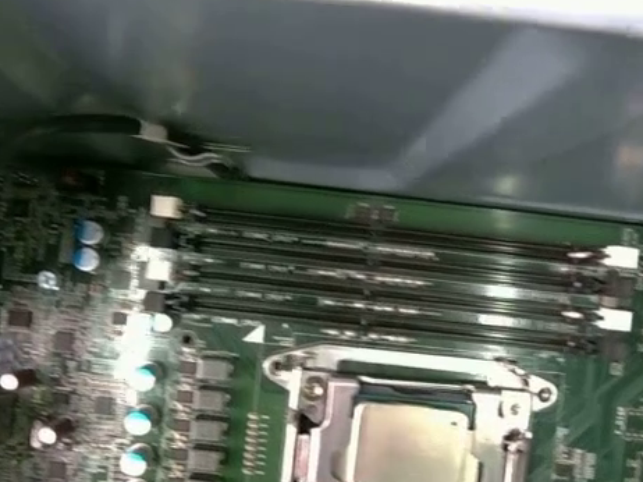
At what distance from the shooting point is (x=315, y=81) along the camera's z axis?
0.105 m

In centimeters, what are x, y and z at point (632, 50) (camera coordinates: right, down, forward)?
(4.1, -2.5, 7.6)

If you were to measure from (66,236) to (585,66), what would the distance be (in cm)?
16.5

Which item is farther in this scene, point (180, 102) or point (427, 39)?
point (180, 102)

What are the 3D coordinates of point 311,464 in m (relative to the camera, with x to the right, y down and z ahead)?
(-0.004, 0.076, 0.182)

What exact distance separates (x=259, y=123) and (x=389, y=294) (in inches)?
3.20

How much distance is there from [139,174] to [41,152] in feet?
0.105

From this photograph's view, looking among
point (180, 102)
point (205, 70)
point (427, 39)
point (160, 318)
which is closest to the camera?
point (427, 39)

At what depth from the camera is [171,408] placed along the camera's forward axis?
18.5cm

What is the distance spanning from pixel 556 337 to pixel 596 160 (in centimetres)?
8.3

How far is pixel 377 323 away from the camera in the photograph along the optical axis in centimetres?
19.0

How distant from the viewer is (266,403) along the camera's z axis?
18.7cm

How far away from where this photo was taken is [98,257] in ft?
0.585

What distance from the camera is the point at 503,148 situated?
5.04 inches

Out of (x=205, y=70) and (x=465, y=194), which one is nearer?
(x=205, y=70)

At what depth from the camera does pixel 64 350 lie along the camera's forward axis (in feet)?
0.599

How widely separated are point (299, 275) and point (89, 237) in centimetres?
7.1

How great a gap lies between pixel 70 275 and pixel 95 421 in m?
0.051

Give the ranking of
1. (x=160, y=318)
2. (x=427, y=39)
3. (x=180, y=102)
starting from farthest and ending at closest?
(x=160, y=318) > (x=180, y=102) > (x=427, y=39)

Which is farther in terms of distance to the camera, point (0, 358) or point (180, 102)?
point (0, 358)

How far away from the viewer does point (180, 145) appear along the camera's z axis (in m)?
0.163

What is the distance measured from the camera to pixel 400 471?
182 millimetres

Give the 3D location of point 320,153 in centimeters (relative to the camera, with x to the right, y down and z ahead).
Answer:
(0.0, -2.5, 16.2)
